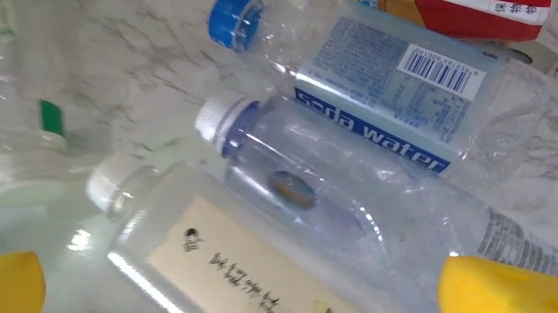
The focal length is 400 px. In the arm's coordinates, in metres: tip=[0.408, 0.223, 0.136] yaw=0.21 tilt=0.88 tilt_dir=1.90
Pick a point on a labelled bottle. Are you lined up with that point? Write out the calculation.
Labelled bottle: at (458, 108)
Where the gripper would land if lowered vertically: (264, 287)
Error right in the picture ≈ 0.081 m
Error up in the picture ≈ 0.068 m
Picture right, in the arm's axes = (cos(yaw), sin(yaw)) = (cos(0.21), sin(0.21)) = (0.978, 0.208)
Picture up, in the arm's axes = (-sin(yaw), cos(yaw)) = (-0.208, 0.978)
Move = error right · picture right + error up · picture up = 0.081 · (0.978, 0.208) + 0.068 · (-0.208, 0.978) = (0.065, 0.083) m
Goal = tip + move = (0.408, 0.223) + (0.065, 0.083) = (0.473, 0.306) m
Length of the move = √(0.065² + 0.083²) = 0.105 m
Lined up (within 0.02 m)? 0.105 ≥ 0.02, so no
